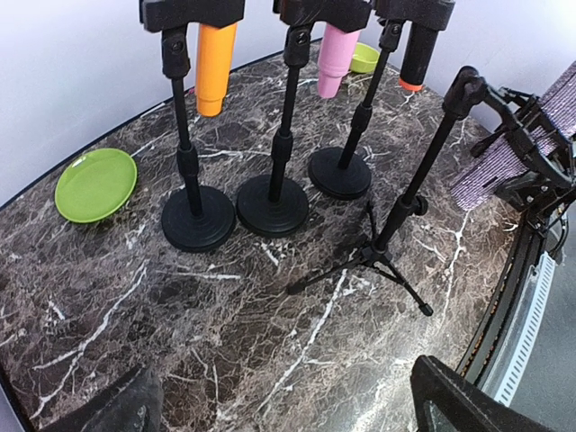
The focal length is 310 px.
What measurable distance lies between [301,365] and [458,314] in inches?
10.05

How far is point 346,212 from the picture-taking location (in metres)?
0.481

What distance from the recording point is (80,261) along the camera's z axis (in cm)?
38.4

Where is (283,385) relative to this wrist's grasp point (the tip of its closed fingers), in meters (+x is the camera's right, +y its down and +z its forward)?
(0.002, 0.148, 0.242)

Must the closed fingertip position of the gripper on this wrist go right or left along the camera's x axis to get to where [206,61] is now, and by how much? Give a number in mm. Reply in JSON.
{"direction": "left", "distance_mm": 67}

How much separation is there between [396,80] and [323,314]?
0.656m

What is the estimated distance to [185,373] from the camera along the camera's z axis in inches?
12.95

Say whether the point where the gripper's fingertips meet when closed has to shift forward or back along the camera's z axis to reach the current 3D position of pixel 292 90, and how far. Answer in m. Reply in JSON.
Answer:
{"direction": "forward", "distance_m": 0.199}

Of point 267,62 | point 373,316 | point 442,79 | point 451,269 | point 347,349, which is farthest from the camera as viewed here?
point 442,79

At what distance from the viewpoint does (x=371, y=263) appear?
407mm

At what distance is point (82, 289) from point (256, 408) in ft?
0.925

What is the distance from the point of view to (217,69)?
0.250 m

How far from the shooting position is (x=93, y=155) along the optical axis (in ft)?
1.532

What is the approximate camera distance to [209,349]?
34.9 cm

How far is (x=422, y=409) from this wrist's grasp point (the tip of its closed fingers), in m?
0.046

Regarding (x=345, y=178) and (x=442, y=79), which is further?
(x=442, y=79)

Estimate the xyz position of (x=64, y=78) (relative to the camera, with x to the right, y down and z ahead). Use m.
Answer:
(-0.366, -0.234, 0.398)

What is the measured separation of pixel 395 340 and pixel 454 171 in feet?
1.269

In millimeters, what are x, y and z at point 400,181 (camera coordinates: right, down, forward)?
(219, -65, 532)

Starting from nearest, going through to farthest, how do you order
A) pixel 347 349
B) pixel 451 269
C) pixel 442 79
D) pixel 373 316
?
pixel 347 349
pixel 373 316
pixel 451 269
pixel 442 79

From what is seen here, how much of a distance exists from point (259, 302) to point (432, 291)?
25.9cm

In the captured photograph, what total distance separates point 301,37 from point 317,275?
0.981 ft

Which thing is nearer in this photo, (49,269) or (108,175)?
(49,269)

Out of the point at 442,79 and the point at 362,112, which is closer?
the point at 362,112

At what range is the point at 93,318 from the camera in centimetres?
34.6

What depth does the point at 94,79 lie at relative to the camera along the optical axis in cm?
44.7

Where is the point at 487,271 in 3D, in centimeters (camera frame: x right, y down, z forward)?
(36.0, 9.4, 44.9)
